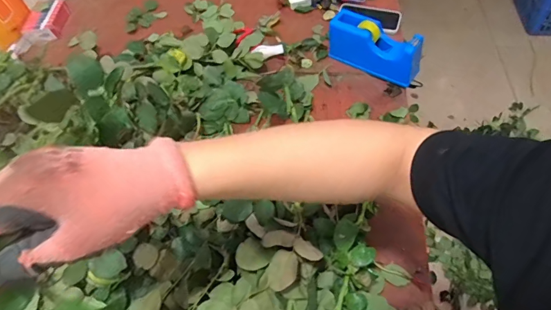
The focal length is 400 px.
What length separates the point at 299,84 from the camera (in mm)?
840

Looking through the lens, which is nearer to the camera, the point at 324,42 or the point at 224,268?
the point at 224,268

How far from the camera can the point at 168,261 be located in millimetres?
663

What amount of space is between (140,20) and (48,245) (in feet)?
3.043

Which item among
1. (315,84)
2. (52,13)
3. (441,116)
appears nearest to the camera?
(315,84)

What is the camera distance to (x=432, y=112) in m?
1.937

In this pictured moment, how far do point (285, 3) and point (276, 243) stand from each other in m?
0.732

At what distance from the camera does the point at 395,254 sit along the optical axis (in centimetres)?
63.0

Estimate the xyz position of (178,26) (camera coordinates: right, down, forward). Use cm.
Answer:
(-24.9, -33.8, 105.8)

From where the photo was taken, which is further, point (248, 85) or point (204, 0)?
point (204, 0)

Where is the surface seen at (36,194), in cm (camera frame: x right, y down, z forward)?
(-13.6, 2.2, 25.1)

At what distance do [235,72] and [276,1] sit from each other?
12.51 inches

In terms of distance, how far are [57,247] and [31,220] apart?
2.2 centimetres

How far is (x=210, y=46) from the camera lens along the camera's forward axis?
960mm

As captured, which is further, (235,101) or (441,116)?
(441,116)

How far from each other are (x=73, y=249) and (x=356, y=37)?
0.712 m

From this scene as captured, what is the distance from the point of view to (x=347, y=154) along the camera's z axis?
337mm

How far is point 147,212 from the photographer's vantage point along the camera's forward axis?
10.96 inches

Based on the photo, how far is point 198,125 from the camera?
0.785 metres

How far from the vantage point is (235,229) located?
573mm

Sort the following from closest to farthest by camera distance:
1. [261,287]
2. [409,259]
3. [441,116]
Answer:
[261,287], [409,259], [441,116]

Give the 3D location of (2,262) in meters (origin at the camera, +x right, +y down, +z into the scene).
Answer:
(-0.162, 0.063, 0.267)

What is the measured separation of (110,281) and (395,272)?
1.387 feet
